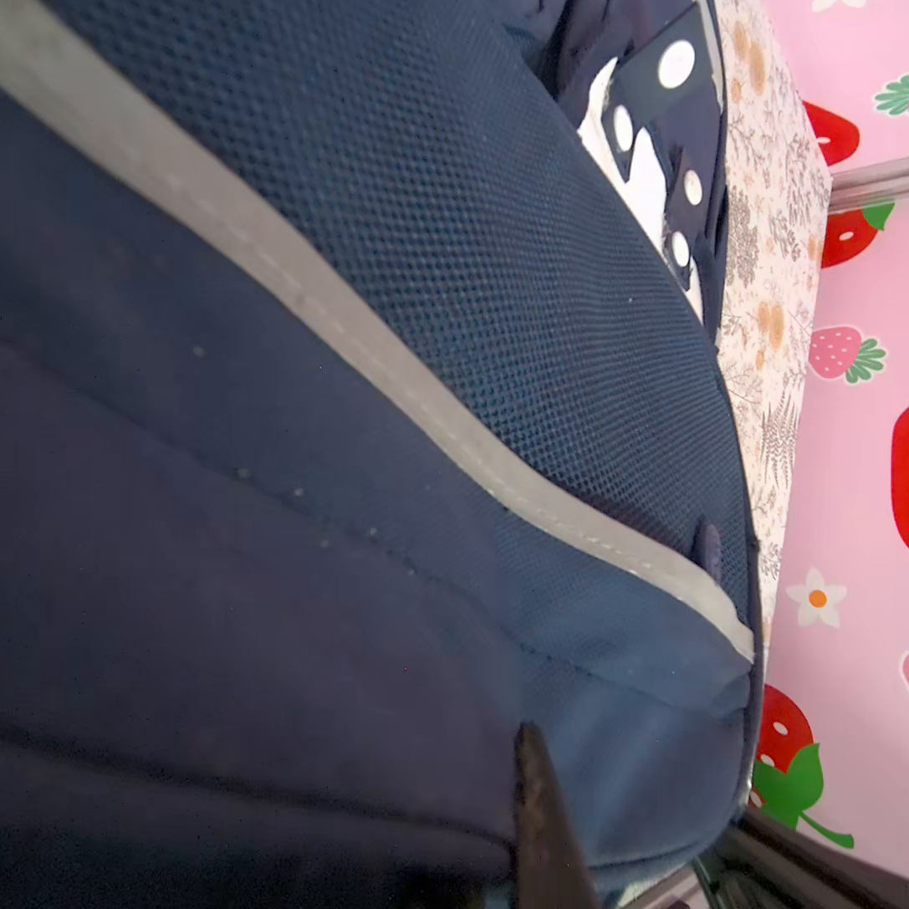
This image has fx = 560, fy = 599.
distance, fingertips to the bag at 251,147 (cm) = 9
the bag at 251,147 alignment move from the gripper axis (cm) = 3 to the left, then 9 up
